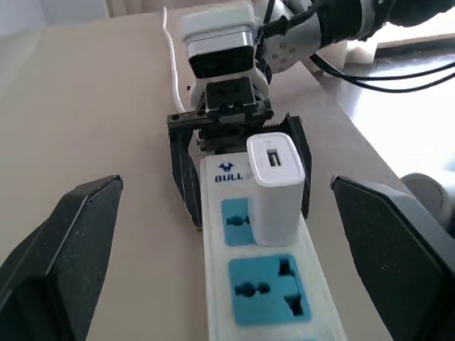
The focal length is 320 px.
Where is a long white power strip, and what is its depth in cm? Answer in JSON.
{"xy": [270, 303], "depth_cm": 14.5}
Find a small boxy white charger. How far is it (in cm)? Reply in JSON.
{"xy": [278, 169], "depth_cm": 14.7}
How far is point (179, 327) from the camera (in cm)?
17.5
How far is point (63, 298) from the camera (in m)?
0.063
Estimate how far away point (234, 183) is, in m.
0.204
